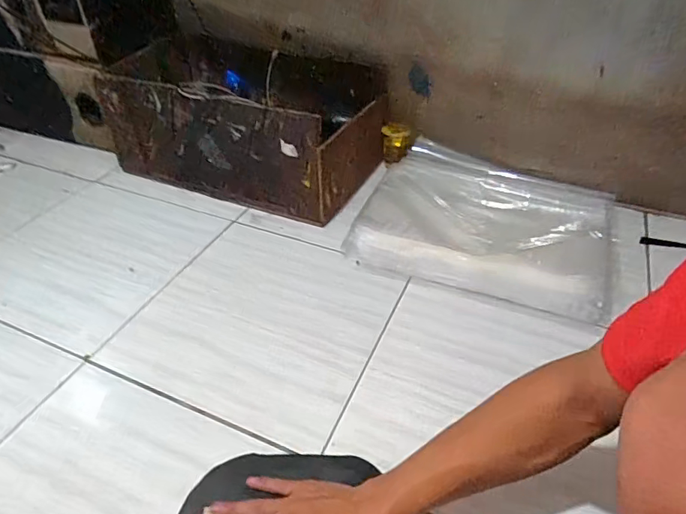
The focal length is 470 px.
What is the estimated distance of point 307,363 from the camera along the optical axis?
0.723 meters

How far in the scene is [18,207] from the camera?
1029 millimetres

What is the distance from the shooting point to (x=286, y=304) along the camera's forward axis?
0.823 m

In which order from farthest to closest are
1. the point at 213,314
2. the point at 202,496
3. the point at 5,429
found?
the point at 213,314
the point at 5,429
the point at 202,496

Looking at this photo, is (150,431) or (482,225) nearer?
(150,431)

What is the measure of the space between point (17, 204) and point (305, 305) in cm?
70.9

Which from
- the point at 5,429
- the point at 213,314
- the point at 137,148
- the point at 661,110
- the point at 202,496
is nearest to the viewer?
the point at 202,496

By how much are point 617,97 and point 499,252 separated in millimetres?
379

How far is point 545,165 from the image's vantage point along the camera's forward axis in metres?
1.069

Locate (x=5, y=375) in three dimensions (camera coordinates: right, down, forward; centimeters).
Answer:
(-48.9, 17.3, 68.8)

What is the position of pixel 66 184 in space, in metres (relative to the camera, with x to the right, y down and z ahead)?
(-0.636, -0.166, 1.093)

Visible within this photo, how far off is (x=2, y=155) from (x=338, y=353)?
3.368 feet

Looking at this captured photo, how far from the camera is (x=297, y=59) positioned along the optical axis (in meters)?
1.053

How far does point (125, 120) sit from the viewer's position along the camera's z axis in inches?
40.00

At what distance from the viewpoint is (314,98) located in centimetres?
111.5

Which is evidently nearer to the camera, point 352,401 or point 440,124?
point 352,401

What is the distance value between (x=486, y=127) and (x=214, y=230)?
2.015 feet

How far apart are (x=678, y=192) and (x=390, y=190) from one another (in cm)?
59.9

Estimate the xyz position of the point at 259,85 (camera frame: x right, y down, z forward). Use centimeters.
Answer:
(-20.3, -41.6, 115.1)

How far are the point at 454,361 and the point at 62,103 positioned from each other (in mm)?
1124

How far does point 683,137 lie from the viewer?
0.915m

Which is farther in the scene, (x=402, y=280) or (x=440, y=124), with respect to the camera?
(x=440, y=124)

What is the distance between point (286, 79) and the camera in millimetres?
1118
